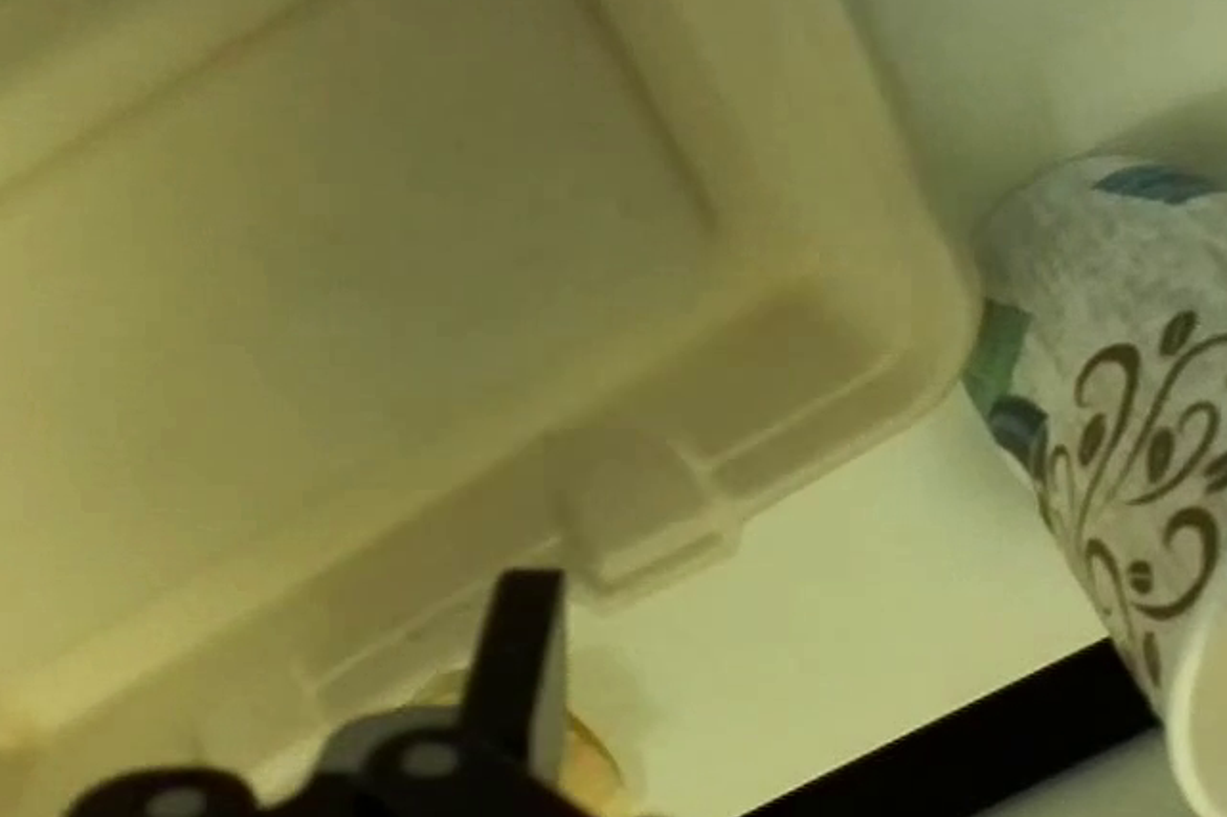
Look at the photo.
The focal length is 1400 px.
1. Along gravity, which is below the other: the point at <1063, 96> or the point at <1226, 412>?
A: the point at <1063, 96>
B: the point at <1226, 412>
A
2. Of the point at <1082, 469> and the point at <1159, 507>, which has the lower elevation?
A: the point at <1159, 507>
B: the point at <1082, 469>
B
